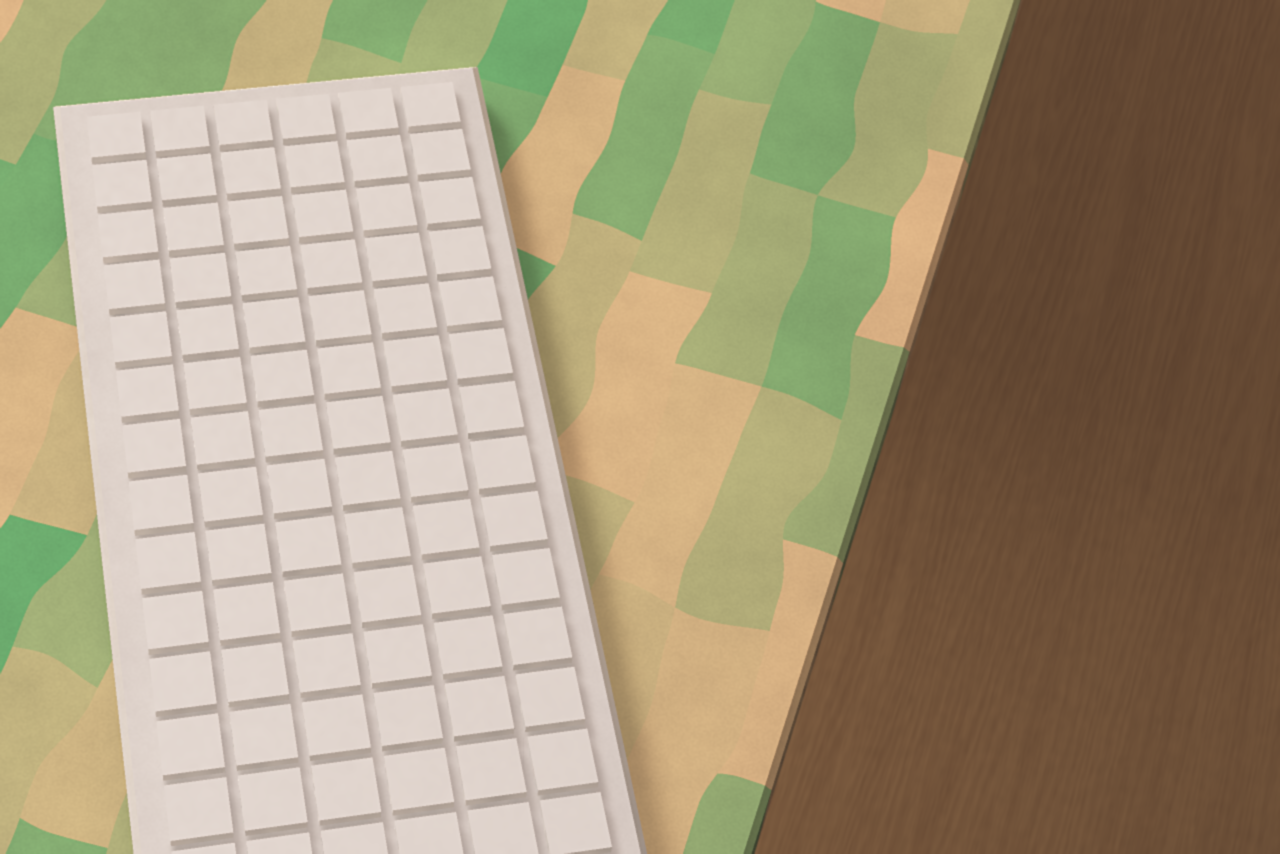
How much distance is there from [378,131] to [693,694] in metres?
0.206

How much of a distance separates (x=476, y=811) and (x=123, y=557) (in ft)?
0.405

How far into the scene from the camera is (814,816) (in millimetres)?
1589

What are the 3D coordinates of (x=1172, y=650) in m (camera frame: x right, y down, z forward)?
(0.304, 0.128, 1.668)

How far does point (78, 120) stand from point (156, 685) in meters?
0.200

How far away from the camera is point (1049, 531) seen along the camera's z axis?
170.8cm

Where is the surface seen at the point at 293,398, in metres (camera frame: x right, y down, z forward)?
(-0.098, -0.008, 0.825)

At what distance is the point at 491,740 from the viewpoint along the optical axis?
77.1cm

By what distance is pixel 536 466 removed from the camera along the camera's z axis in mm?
821

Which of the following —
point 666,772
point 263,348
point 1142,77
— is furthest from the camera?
point 1142,77

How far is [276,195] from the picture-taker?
0.870 metres

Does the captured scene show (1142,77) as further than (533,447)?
Yes

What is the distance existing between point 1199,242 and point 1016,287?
0.127m

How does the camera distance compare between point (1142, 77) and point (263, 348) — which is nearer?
point (263, 348)

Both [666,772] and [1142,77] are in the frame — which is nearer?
[666,772]

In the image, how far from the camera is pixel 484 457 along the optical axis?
818mm

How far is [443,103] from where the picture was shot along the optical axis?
891 millimetres

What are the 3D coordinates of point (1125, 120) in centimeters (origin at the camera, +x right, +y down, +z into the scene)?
(31.5, -19.9, 189.6)

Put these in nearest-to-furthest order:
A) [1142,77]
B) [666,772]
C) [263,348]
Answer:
[666,772]
[263,348]
[1142,77]

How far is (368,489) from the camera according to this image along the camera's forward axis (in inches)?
31.85

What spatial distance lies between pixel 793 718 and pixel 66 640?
199 mm

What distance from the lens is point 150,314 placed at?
2.748 feet

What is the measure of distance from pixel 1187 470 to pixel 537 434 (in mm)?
980
